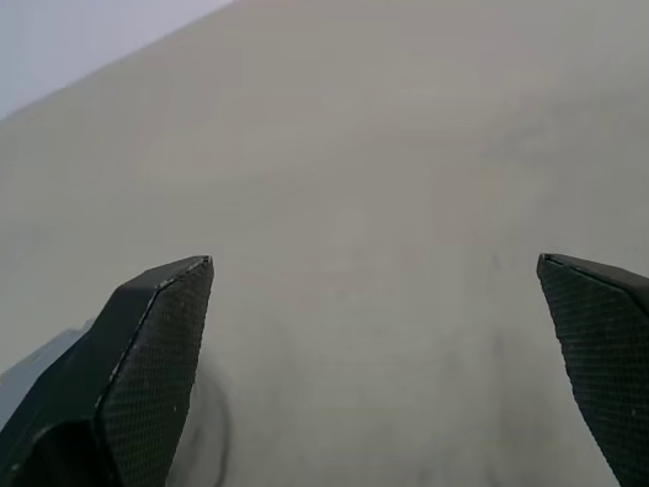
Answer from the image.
What's the camera's distance to the surface at (632, 347)? Somewhere near 7.2 cm.
How far does the surface at (189, 290) lie from the point of view of this shot? About 8.9 cm from the camera.
Can you tell how far the surface at (349, 296) is from the camera? Around 16.3 cm.
distance the surface at (363, 266) and the surface at (379, 429) Around 6.0 cm, point to point.
